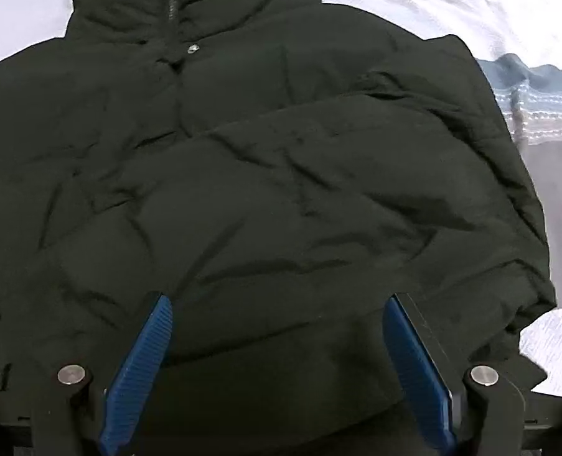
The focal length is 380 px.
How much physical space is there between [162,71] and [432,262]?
0.25 meters

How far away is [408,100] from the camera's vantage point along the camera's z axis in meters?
0.23

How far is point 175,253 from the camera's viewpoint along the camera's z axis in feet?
0.60

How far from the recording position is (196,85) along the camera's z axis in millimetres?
278

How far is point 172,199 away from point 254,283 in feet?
0.21

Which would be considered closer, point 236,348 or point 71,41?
point 236,348

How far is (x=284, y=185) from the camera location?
190 millimetres

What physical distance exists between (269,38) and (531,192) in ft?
0.75

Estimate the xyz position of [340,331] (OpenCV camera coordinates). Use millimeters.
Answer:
(24, 43, 155)

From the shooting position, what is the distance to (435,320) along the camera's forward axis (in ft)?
0.51

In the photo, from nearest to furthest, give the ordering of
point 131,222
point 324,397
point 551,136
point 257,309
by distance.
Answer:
1. point 324,397
2. point 257,309
3. point 131,222
4. point 551,136

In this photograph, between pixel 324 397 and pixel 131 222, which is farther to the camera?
pixel 131 222

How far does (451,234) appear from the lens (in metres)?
0.18

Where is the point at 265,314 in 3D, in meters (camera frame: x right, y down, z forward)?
(-0.007, 0.038, 0.165)

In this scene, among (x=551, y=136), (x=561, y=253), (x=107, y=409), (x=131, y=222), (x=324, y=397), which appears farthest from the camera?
(x=551, y=136)

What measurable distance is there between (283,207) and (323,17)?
0.20 meters

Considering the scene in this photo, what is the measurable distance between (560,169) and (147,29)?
403 millimetres

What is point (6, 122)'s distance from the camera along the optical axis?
10.38 inches

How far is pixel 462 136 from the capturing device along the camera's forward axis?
0.21 meters

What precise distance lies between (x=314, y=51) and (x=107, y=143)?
0.17 metres

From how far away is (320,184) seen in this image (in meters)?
0.19

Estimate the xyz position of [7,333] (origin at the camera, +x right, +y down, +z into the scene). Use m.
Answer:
(-0.170, 0.070, 0.190)

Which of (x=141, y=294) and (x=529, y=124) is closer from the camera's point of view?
(x=141, y=294)
